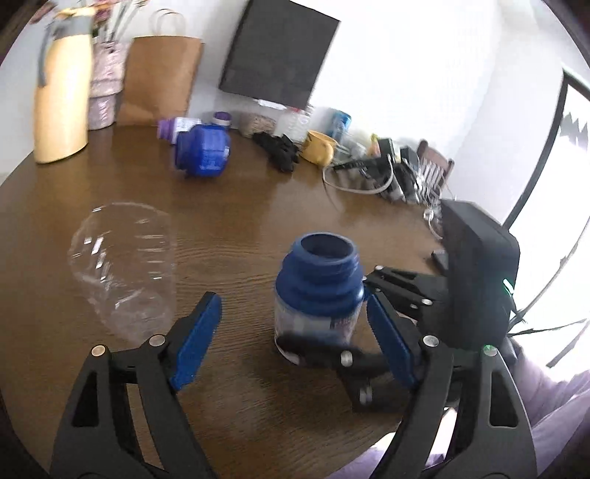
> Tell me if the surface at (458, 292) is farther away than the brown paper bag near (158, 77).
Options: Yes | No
No
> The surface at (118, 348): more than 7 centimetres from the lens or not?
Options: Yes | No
Yes
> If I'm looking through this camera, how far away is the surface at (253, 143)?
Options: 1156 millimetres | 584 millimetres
584 millimetres
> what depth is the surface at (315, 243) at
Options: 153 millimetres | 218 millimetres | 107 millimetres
153 millimetres
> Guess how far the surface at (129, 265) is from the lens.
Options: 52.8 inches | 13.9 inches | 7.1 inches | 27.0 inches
7.1 inches
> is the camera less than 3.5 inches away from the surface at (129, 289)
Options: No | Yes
No
